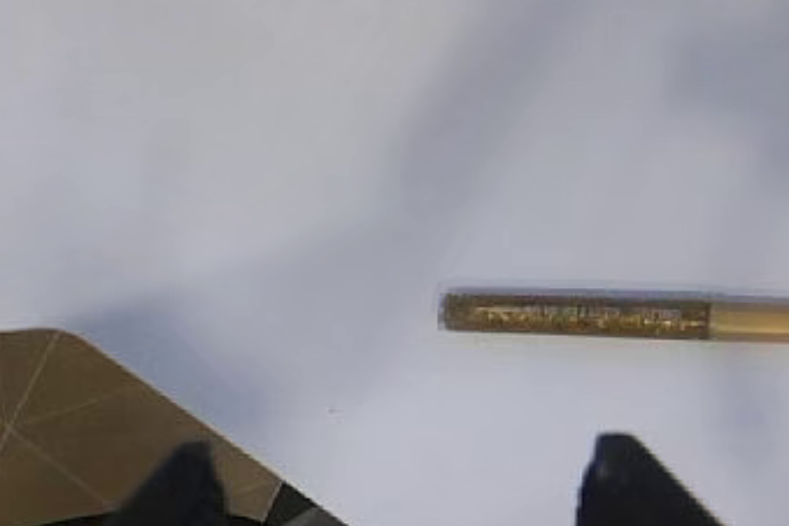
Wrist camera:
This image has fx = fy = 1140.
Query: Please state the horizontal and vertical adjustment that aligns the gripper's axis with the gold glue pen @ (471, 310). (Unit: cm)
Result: To center the gold glue pen @ (471, 310) on the tool axis, the gripper moves 3.3 cm right and 12.7 cm down.
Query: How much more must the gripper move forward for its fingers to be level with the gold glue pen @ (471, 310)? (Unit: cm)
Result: To be level with the gold glue pen @ (471, 310), the gripper must still advance 26.8 cm.
